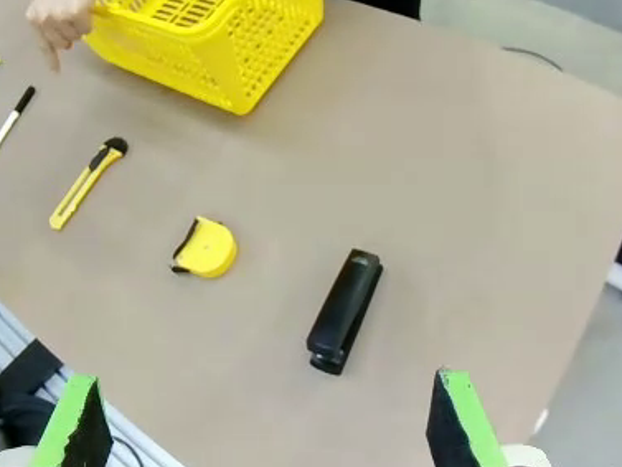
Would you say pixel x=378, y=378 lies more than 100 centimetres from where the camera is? no
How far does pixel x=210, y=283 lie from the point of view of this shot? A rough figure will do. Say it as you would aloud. sixty-three centimetres
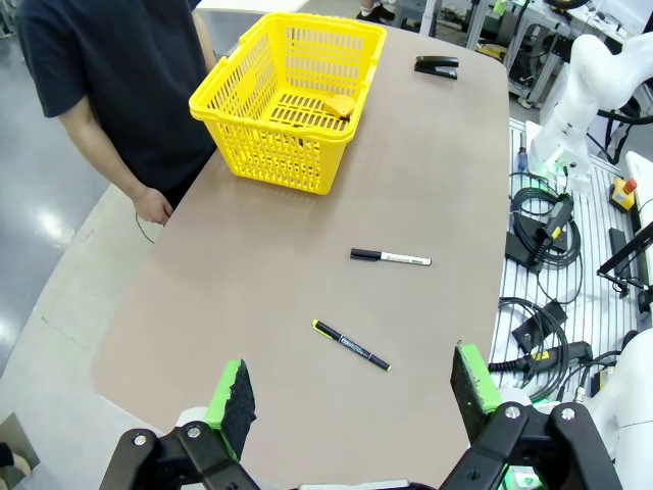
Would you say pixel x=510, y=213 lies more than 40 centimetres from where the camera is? yes
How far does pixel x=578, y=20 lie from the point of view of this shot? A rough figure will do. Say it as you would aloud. one hundred forty-one centimetres
